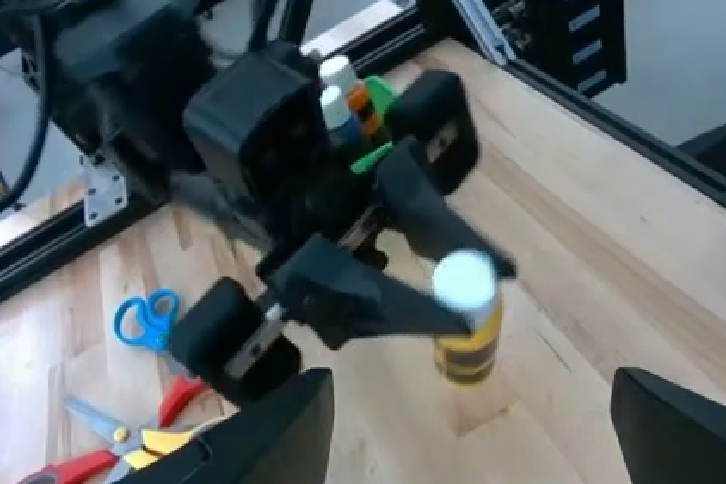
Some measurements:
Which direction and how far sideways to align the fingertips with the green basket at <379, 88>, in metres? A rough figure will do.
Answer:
Left by 0.05 metres.
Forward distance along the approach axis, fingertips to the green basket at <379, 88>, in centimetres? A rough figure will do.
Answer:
Approximately 43 centimetres.
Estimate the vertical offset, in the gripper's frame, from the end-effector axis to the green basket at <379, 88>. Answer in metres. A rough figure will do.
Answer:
Up by 0.06 metres.
